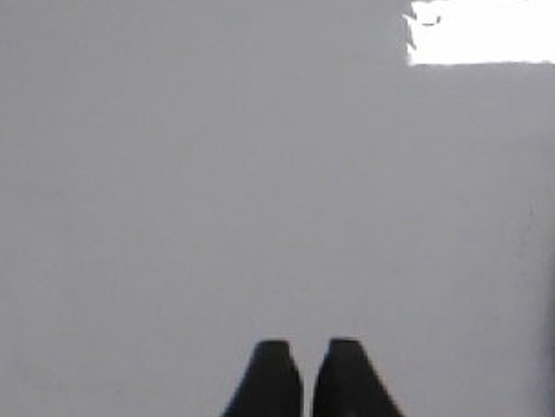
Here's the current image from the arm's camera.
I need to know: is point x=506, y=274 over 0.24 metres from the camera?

Yes.

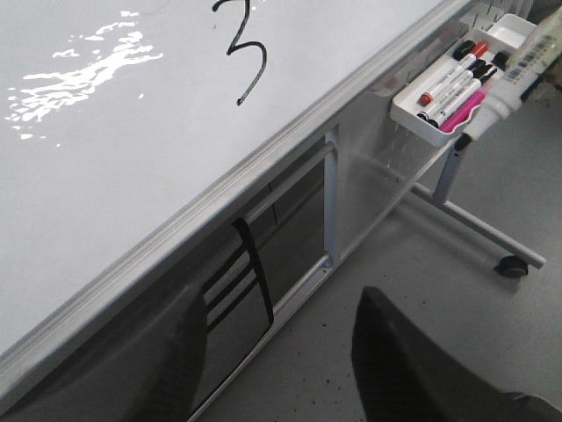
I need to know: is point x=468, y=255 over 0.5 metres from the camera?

Yes.

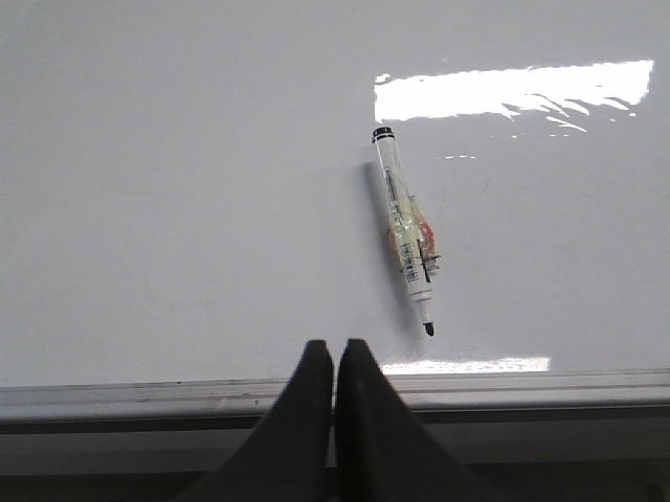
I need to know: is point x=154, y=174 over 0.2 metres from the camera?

Yes.

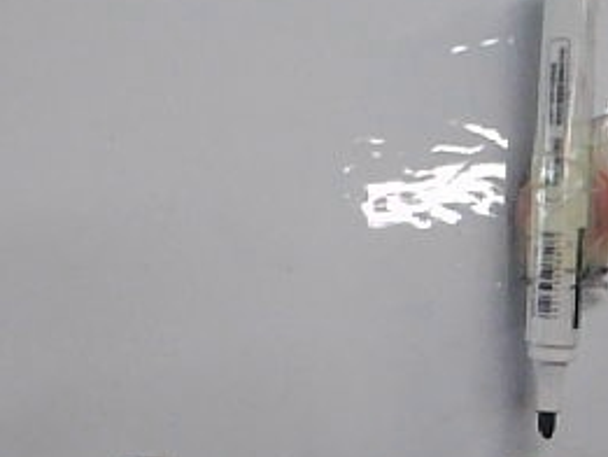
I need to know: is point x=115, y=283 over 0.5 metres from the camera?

No.

